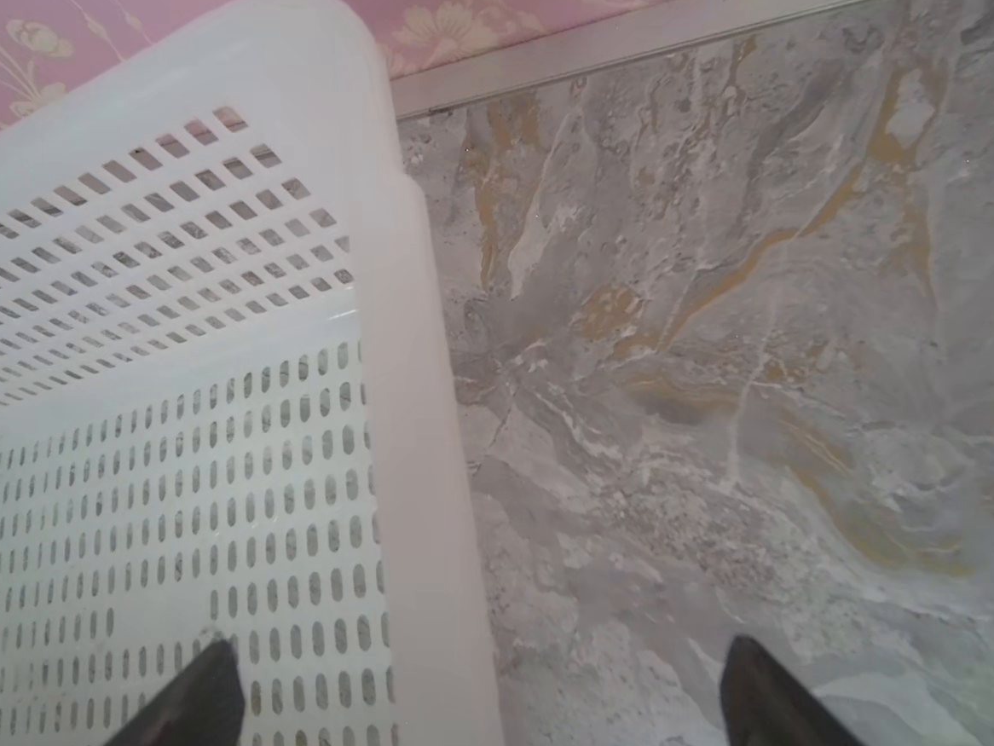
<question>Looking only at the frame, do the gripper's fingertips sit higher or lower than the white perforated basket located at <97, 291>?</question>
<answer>In the frame, the gripper's fingertips appear lower than the white perforated basket located at <97, 291>.</answer>
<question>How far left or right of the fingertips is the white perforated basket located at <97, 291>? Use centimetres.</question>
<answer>Best guess: 14.1 centimetres to the left.</answer>
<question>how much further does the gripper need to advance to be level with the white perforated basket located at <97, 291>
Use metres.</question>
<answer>Roughly 0.142 metres ahead of the tips.</answer>
